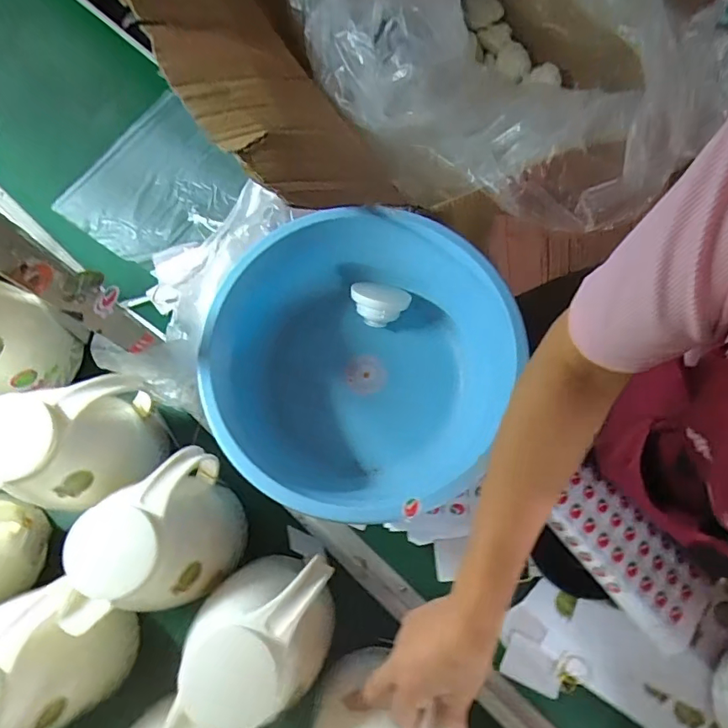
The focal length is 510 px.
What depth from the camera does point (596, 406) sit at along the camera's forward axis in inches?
15.79

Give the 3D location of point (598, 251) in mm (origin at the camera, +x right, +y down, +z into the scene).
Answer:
(372, -178, 806)

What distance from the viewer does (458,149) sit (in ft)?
2.58

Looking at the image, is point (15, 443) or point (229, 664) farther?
point (15, 443)

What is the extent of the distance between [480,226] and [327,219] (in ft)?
0.90

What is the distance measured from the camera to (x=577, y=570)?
24.80 inches

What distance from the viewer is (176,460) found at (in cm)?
54.1

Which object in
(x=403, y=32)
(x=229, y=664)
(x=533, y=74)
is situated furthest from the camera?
(x=533, y=74)

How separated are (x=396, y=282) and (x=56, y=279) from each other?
43.3cm

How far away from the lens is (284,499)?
540 millimetres

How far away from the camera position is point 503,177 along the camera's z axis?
0.72m

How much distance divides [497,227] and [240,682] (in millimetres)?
665

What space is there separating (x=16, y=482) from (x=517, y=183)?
0.70m

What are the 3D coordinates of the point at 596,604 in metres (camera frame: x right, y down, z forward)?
(0.283, 0.293, 0.619)

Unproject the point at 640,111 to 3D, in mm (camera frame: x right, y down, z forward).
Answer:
(392, -358, 721)

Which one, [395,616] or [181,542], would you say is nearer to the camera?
[181,542]

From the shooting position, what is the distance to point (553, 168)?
0.73 meters

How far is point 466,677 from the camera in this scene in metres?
0.41

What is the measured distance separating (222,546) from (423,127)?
0.64 meters

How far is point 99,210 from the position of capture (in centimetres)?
80.8

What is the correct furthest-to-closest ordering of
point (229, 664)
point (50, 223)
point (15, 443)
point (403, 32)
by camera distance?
point (50, 223)
point (403, 32)
point (15, 443)
point (229, 664)

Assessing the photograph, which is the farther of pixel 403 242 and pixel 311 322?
pixel 311 322

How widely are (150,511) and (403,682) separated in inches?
10.71
